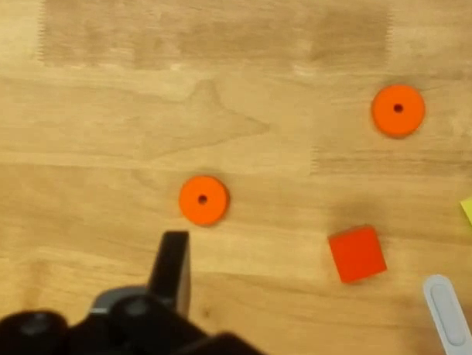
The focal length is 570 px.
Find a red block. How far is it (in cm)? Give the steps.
Pixel: (357, 254)
Endpoints: (349, 229), (364, 277)
Size in the image = sqrt((364 - 349)^2 + (277 - 229)^2) = 50 px
Real size ≈ 3.5 cm
Distance from the camera = focal length * real size / size in the image = 570 * 3.5 / 50 = 39.9 cm
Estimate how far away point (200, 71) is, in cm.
43.6
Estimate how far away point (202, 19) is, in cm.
43.5
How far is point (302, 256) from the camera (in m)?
0.43
